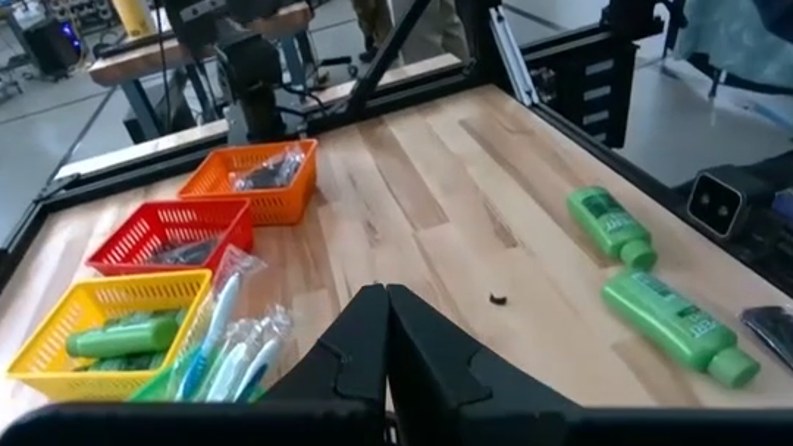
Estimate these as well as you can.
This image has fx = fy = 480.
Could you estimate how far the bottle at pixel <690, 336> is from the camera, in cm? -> ~31.2 cm
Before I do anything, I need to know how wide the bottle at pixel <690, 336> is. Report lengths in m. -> ~0.038 m
